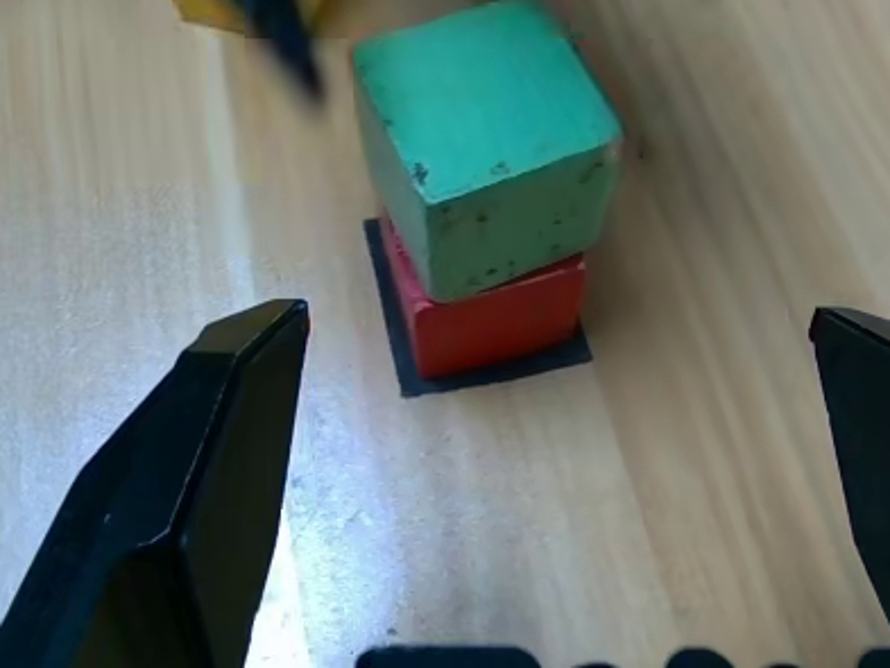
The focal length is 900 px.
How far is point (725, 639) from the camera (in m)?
0.198
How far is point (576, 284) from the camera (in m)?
0.210
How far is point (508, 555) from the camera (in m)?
0.207
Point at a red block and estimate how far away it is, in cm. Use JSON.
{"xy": [521, 315], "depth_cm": 21.4}
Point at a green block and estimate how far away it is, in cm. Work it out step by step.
Pixel: (490, 132)
Edge pixels: (442, 18), (541, 266)
Size in pixels = √((541 - 442)² + (266 - 18)²) = 267 px
Real size ≈ 5.6 cm
Distance = focal length × real size / size in pixels = 900 × 5.6 / 267 = 18.9 cm
